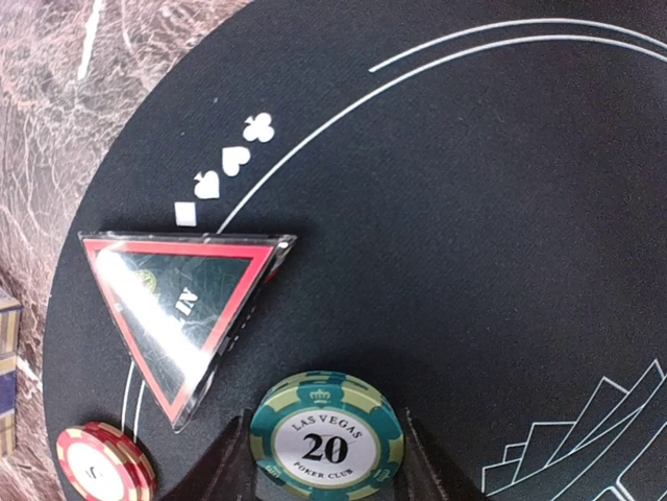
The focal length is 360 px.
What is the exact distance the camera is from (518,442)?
91mm

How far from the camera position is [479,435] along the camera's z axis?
0.092 meters

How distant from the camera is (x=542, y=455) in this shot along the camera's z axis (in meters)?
0.090

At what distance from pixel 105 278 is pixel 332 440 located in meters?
0.078

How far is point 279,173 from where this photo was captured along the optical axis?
0.314ft

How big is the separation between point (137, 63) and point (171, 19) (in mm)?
20

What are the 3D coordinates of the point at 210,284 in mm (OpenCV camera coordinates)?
(-29, 9, 88)

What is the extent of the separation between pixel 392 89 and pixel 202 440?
0.403 feet

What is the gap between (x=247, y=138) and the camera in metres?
0.096

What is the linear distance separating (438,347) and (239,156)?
7.7 cm

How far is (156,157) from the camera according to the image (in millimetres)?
100

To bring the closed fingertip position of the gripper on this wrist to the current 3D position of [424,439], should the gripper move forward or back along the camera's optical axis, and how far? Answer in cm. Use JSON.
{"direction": "back", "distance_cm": 1.9}

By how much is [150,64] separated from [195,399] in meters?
0.109

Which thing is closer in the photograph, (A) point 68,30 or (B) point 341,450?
(B) point 341,450

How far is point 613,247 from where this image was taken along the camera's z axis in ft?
0.281

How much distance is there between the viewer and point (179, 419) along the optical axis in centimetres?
9.1

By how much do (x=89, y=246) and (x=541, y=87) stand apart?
145mm

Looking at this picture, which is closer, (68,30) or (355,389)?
(355,389)

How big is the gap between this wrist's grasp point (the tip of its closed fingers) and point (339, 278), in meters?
0.045

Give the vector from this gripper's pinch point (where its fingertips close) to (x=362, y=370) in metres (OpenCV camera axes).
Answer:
(0.010, -0.019, 0.001)

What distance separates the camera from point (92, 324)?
0.343 feet

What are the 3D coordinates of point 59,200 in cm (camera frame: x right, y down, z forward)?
(-9.8, -1.9, 10.7)

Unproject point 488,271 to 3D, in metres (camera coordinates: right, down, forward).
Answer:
(0.045, 0.006, 0.091)

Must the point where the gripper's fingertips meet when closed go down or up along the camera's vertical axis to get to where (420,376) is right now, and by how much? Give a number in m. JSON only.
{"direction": "up", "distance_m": 0.017}
